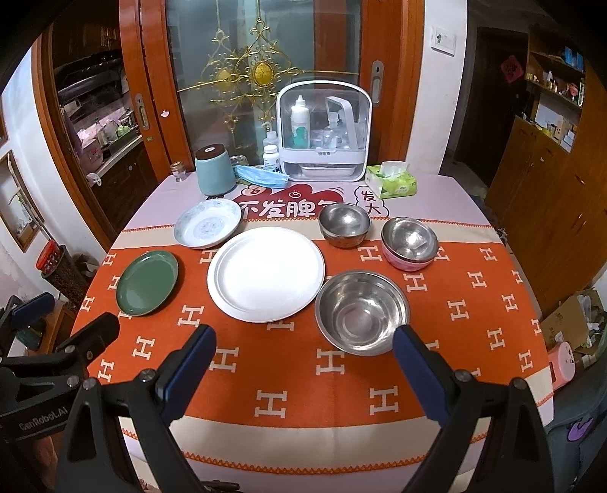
With 12 o'clock as straight ahead, which is closer to the direction of the green plate at (146,283) for a viewer at the camera looking where it looks: 3 o'clock or 9 o'clock? -> 9 o'clock
With the smaller steel bowl at (344,223) in the right hand and the large white plate at (266,272) in the left, each pinched across its width, which hand has the larger gap between its fingers, right arm or left arm? -> left arm
Which would be harder to squeeze onto a nearly full shelf, the smaller steel bowl at (344,223) or the large white plate at (266,272)? -> the large white plate
